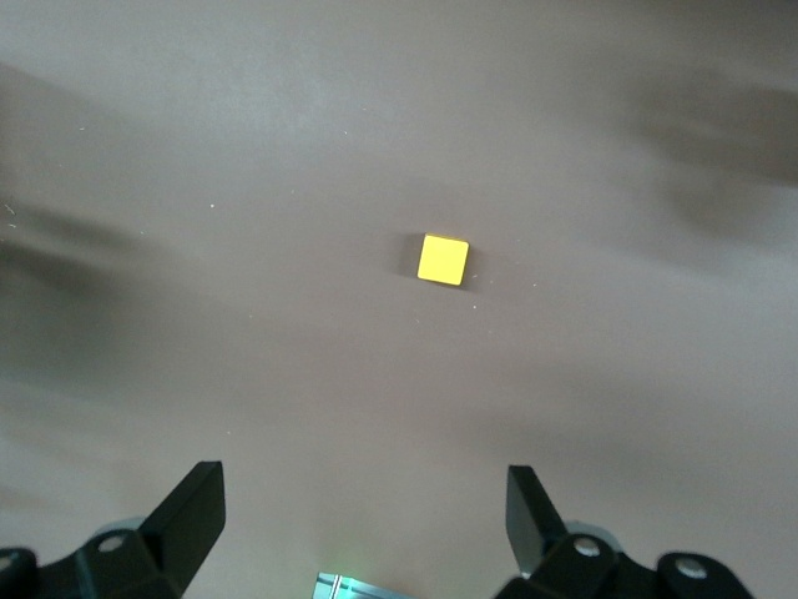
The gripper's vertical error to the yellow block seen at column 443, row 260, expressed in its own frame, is 6cm up.
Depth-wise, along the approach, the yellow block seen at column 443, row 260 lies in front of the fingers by 41cm.
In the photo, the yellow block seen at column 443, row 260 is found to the right of the gripper.
